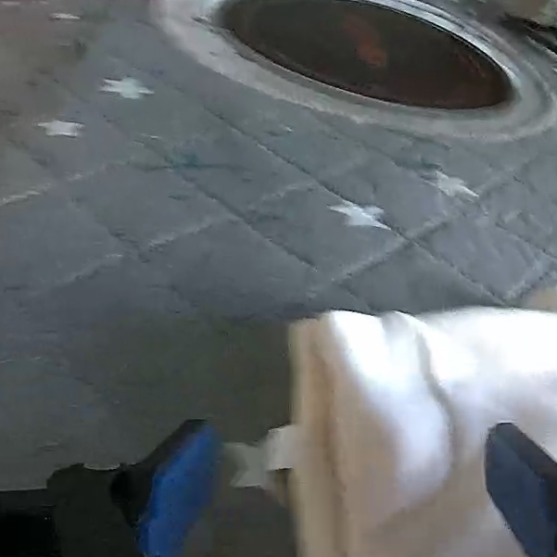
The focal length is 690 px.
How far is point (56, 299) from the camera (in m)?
0.225
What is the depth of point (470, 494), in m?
0.173
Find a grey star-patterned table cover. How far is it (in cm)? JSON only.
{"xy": [34, 242], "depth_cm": 24.4}
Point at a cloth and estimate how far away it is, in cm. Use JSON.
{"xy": [400, 535], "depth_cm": 16.5}
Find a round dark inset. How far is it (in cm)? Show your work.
Location: (370, 50)
Endpoints: (224, 4), (513, 94)
Apparent size = sqrt((513 - 224)**2 + (94 - 4)**2) = 303 px
Physical size ~ 23.4 cm
Distance = focal length * physical size / apparent size = 690 * 23.4 / 303 = 53.3 cm
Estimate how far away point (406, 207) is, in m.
0.331
